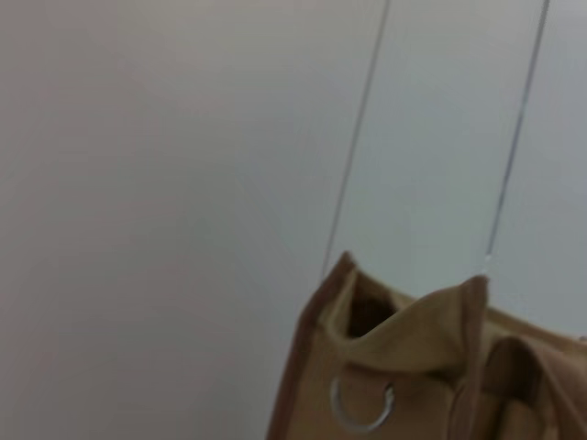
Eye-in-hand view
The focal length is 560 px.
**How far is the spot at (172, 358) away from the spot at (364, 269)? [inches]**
Approx. 10.1 in.

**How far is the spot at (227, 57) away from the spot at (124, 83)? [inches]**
Approx. 3.8 in.

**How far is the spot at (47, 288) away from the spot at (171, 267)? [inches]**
Approx. 3.8 in.

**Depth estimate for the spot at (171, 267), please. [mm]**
Approx. 447 mm.

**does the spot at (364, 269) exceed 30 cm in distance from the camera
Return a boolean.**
True

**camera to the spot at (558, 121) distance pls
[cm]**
Approx. 80.3 cm.

